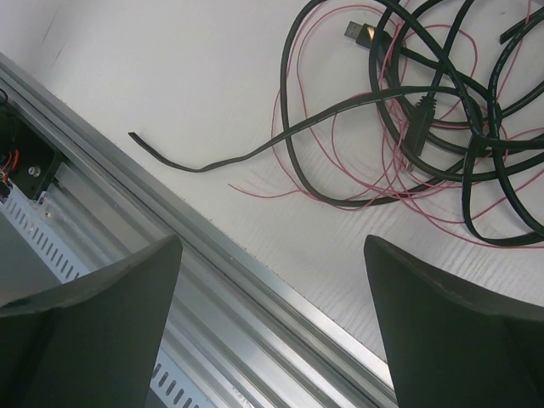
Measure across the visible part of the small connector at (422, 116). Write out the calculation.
True size ~ 4.0 cm
Endpoints: (410, 152), (429, 96)
Size in the image = sqrt((429 - 410)**2 + (152 - 96)**2) = 59 px
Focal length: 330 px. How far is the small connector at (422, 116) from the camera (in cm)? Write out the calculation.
Distance = focal length * true size / size in the image = 330 * 4.0 / 59 = 22.4 cm
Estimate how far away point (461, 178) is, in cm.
22.0
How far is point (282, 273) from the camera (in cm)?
28.5
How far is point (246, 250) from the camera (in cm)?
29.9
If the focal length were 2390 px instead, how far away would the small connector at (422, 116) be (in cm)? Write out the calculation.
Distance = focal length * true size / size in the image = 2390 * 4.0 / 59 = 162.0 cm
